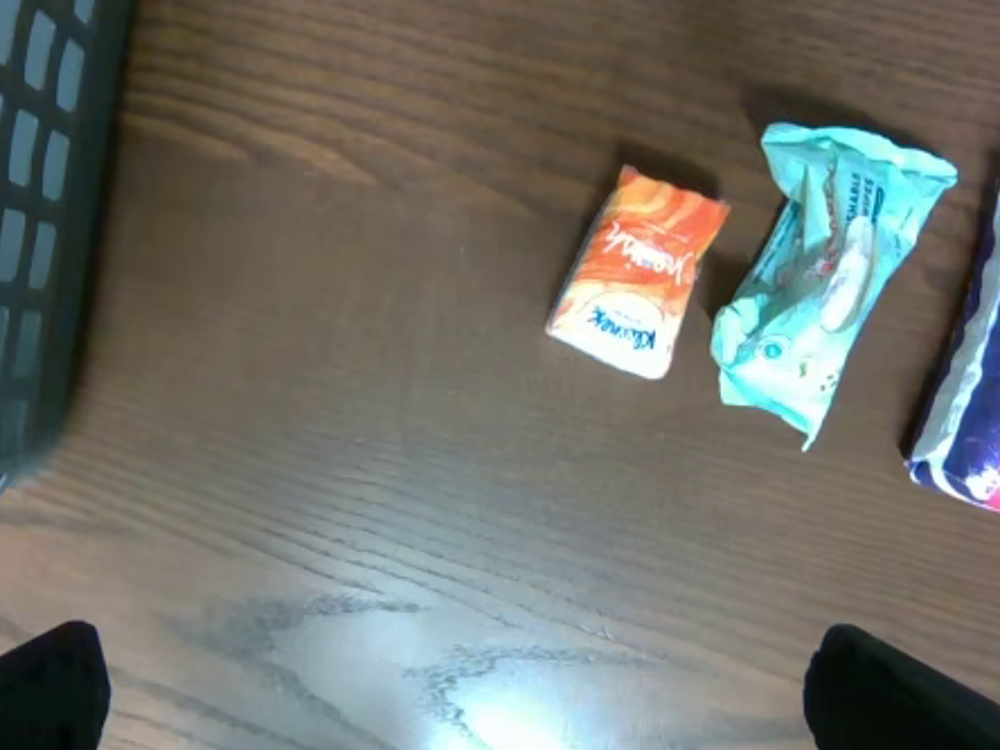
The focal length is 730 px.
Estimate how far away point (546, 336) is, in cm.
32.3
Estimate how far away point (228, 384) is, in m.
0.338
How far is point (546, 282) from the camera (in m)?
0.323
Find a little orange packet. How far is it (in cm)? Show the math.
Location: (634, 269)
Edges: (602, 360), (669, 183)
Apparent size = √((669 − 602)² + (360 − 183)²) = 189 px
Physical size ≈ 7.3 cm
Depth = focal length × physical size / apparent size = 730 × 7.3 / 189 = 28.2 cm
